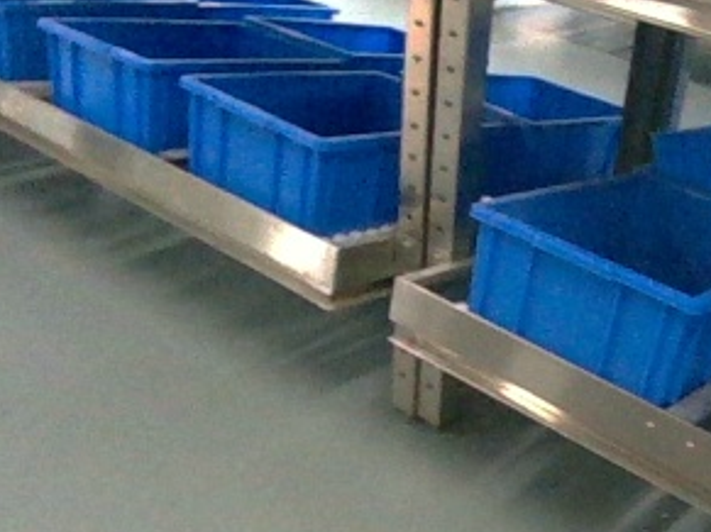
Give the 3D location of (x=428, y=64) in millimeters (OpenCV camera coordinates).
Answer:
(109, -287, 1447)

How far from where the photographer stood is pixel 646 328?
3.808 ft

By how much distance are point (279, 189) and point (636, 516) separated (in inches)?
30.88

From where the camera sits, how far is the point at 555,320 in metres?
1.263

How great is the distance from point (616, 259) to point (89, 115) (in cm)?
105.0

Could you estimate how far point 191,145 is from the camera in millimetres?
1794

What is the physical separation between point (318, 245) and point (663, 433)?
2.060 ft

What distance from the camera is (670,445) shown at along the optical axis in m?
1.146

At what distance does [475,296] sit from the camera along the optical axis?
1362 mm

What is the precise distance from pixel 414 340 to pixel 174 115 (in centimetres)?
71.1

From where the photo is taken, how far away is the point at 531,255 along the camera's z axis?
4.154ft

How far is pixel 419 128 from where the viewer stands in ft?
4.891

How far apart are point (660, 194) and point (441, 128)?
0.439 metres

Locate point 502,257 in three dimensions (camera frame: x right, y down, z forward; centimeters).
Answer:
(19.5, -1.1, 130.4)

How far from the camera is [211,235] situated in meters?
1.748

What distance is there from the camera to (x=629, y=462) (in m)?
1.189

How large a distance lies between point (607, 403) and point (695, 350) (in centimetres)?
13.0

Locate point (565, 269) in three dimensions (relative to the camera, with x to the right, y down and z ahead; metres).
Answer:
(0.266, 0.004, 1.230)
